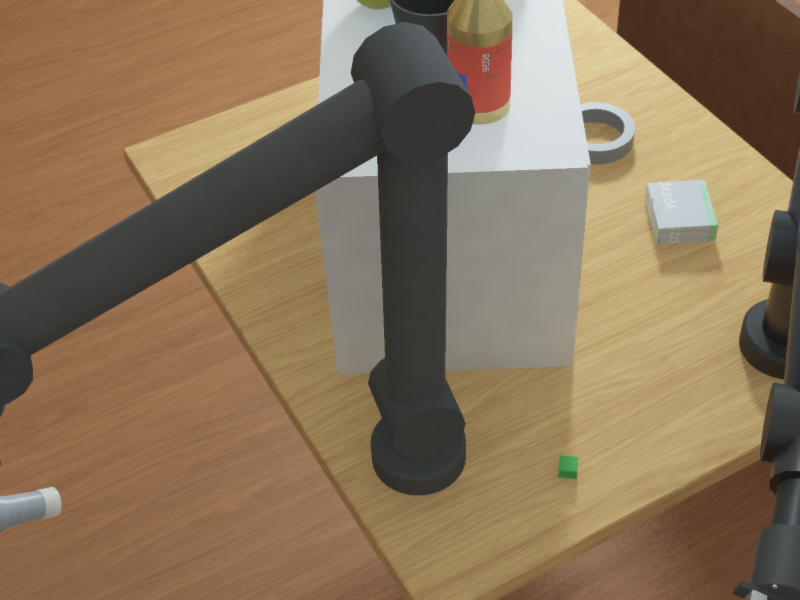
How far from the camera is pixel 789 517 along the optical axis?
1.171 meters

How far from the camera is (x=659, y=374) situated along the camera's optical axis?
1.474m

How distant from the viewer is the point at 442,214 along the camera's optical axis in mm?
1122

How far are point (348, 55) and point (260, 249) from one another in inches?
13.14

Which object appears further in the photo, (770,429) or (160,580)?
(160,580)

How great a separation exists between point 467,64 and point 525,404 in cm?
40.5

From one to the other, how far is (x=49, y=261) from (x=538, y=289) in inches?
56.81

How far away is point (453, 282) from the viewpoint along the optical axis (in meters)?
1.383

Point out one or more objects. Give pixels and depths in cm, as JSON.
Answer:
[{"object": "block", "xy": [568, 467], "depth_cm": 137.3}]

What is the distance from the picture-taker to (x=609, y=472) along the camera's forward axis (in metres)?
1.384

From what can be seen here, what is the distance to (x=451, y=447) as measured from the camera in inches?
54.04

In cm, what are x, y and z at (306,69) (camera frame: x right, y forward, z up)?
(-21.6, 295.3, 53.2)

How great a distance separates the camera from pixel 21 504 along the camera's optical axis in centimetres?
127.5

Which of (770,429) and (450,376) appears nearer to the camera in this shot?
(770,429)

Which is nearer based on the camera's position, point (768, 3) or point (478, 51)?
point (478, 51)

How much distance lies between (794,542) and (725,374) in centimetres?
35.2

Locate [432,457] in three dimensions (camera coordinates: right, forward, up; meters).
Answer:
(0.035, 1.362, -0.168)

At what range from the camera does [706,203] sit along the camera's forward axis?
5.326 feet
